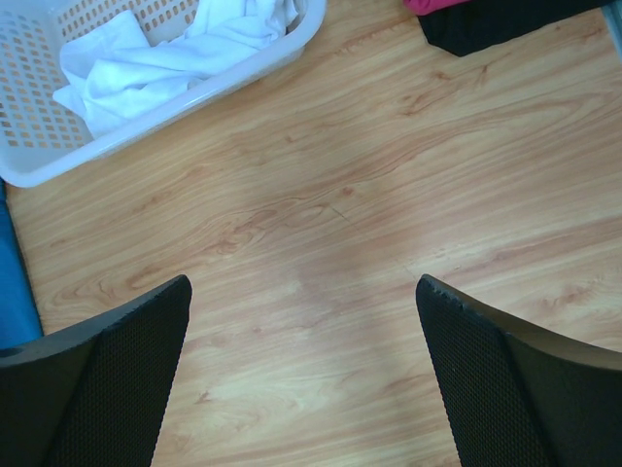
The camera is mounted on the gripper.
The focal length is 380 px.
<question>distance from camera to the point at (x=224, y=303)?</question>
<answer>About 16.8 inches.</answer>
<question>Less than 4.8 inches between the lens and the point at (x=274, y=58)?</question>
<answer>No.</answer>
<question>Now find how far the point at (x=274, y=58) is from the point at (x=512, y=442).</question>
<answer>About 11.2 inches.</answer>
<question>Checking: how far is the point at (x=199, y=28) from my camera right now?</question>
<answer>About 14.8 inches.</answer>
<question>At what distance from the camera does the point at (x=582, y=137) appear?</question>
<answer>About 13.2 inches.</answer>
